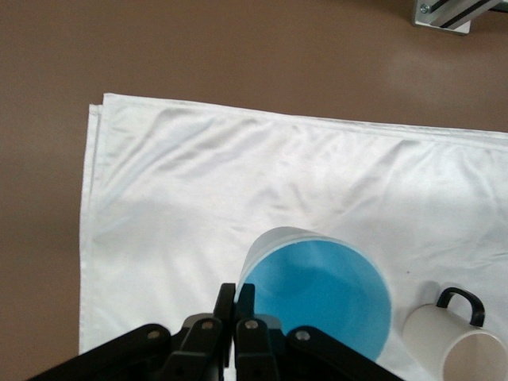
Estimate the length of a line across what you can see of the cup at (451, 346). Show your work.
Real size ≈ 8.9 cm
Edges: (420, 364), (484, 329)
Size in the image = √((484 − 420)² + (364 − 329)²) = 73 px
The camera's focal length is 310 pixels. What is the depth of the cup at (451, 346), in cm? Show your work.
Depth = focal length × real size ÷ size in the image = 310 × 8.9 ÷ 73 = 37.8 cm
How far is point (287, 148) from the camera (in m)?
0.40
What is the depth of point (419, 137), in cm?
42.4
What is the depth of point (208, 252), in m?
0.40
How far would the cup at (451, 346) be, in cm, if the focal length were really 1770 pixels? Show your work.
Depth = focal length × real size ÷ size in the image = 1770 × 8.9 ÷ 73 = 215.8 cm
